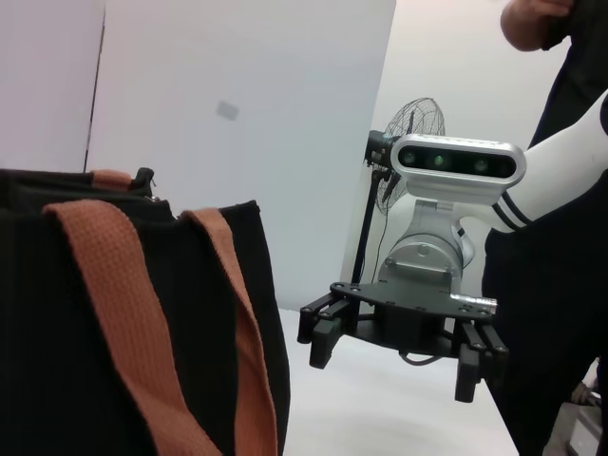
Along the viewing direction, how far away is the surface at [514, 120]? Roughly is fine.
About 2609 millimeters from the camera.

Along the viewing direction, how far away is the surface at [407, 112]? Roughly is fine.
About 2687 millimeters from the camera.

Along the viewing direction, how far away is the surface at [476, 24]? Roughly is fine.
About 2581 millimeters from the camera.

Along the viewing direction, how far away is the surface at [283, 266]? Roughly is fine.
About 871 millimeters from the camera.

